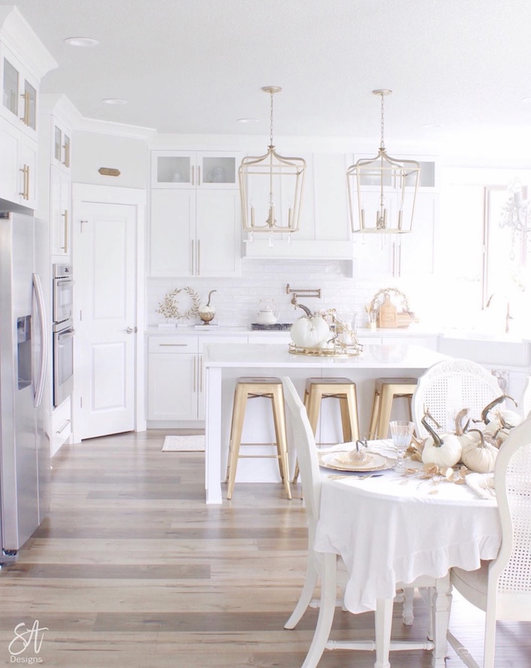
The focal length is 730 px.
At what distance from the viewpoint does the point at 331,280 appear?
7.09m

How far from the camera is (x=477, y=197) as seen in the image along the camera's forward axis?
7152 millimetres

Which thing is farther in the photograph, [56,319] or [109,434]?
[109,434]

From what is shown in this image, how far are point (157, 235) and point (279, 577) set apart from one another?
13.2 feet

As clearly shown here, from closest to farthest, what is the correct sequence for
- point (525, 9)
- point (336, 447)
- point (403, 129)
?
point (336, 447)
point (525, 9)
point (403, 129)

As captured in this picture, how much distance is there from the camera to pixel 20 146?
163 inches

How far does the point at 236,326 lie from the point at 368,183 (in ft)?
6.04

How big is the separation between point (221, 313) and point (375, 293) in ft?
4.97

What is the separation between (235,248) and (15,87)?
3004 millimetres

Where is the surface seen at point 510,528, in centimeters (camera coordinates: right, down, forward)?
(71, 57, 212)

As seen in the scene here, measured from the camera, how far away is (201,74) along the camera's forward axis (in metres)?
4.62

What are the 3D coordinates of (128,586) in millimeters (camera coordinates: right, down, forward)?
(-605, 1118, 3221)

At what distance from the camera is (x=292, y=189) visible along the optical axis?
673 centimetres

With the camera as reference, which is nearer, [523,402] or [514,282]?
[523,402]

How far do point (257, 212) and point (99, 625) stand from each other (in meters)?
4.39

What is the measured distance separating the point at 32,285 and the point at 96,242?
2.45m

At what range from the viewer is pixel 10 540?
3.49m

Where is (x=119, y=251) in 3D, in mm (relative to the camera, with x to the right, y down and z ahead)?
(-1252, -708, 6254)

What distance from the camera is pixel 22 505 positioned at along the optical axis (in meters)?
3.58

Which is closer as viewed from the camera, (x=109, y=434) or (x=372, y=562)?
(x=372, y=562)

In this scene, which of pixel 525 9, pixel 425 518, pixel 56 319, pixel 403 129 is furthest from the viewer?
pixel 403 129

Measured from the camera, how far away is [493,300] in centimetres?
677

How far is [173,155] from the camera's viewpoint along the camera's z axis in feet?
21.9
